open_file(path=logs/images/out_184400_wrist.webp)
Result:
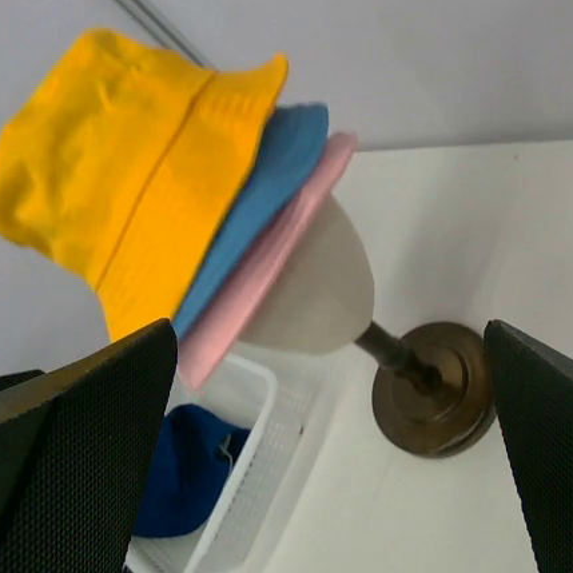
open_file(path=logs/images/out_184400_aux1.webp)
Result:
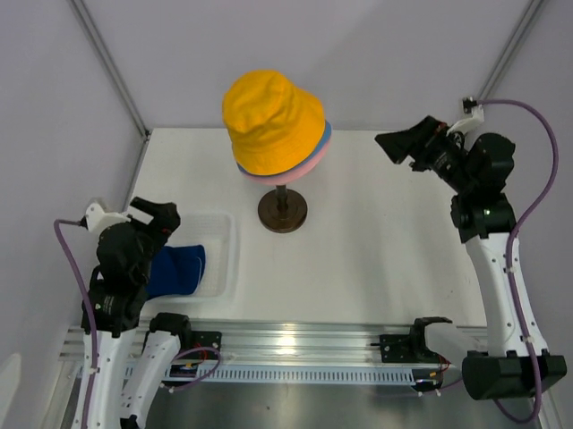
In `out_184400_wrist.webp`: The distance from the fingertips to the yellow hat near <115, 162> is 19 centimeters.
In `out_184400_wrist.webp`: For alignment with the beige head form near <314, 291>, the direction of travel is left.
